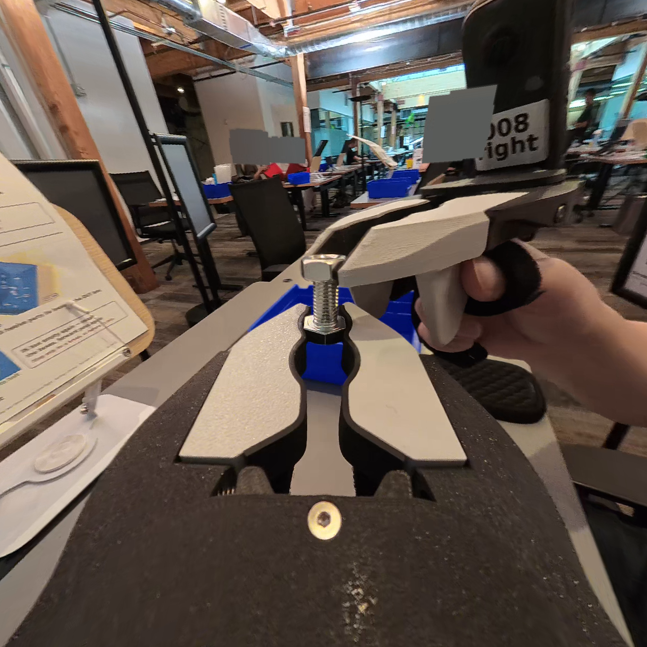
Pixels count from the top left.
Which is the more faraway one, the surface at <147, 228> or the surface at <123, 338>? the surface at <147, 228>
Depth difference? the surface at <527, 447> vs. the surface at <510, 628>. 331 millimetres
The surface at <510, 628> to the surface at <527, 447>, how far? 431 millimetres
